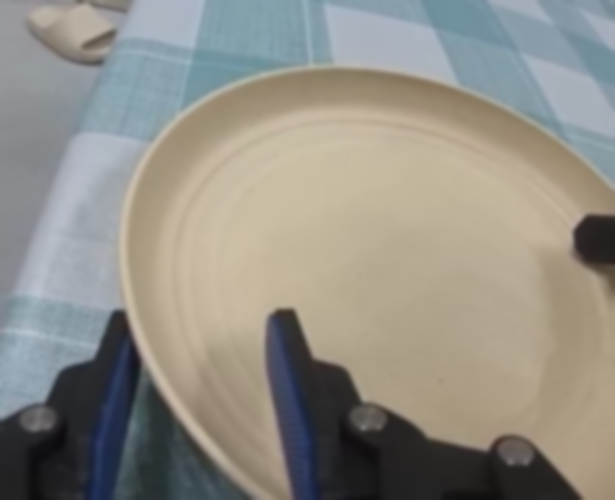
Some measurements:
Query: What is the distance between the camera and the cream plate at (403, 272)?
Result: 17.0 cm
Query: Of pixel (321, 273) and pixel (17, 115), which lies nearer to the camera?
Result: pixel (321, 273)
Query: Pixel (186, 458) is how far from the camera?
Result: 12.8 cm
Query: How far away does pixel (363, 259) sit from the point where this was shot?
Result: 17.0 cm
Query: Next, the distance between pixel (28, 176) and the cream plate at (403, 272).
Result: 71.7 cm
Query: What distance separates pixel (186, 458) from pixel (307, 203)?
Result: 9.6 cm
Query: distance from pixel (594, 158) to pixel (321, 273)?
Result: 21.3 cm
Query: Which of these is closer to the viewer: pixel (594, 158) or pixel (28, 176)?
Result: pixel (594, 158)
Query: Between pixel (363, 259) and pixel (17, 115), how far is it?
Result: 82.7 cm
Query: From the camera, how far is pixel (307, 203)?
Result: 17.7 cm
